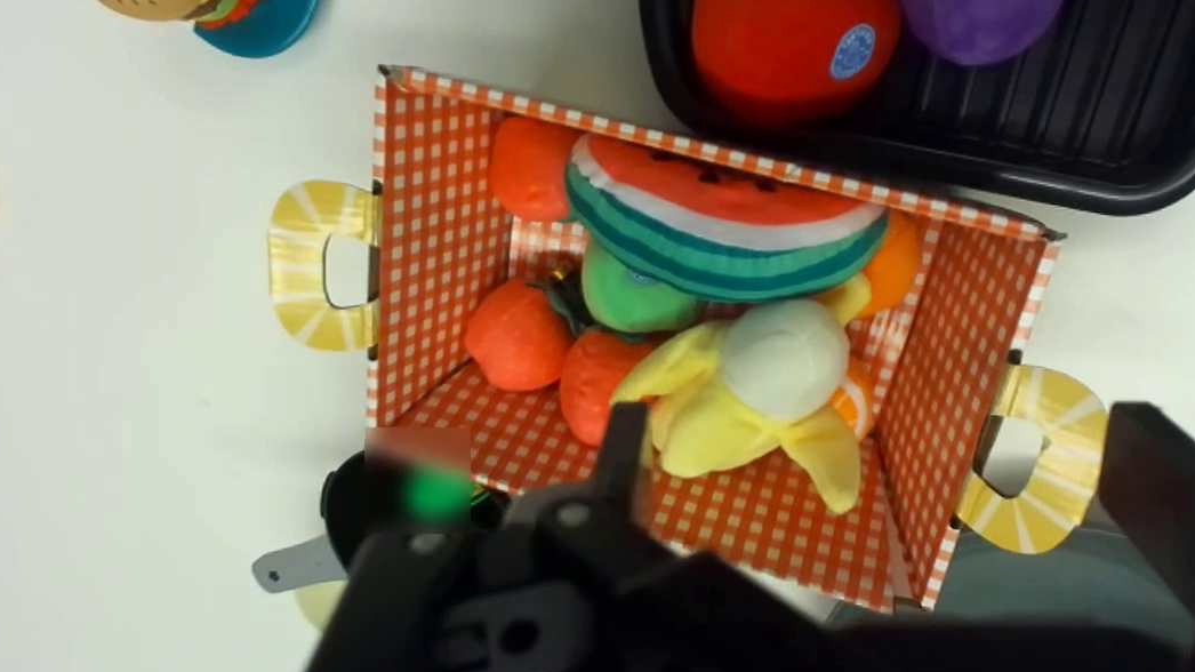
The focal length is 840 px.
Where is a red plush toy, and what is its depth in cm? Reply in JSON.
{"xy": [794, 29], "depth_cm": 31.4}
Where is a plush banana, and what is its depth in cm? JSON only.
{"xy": [766, 412], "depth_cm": 35.6}
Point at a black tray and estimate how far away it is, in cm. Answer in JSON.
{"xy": [1165, 90], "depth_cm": 35.3}
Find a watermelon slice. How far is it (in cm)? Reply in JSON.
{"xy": [730, 216], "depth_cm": 32.0}
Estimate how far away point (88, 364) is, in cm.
54.9
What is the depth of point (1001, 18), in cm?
31.3
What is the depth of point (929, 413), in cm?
37.6
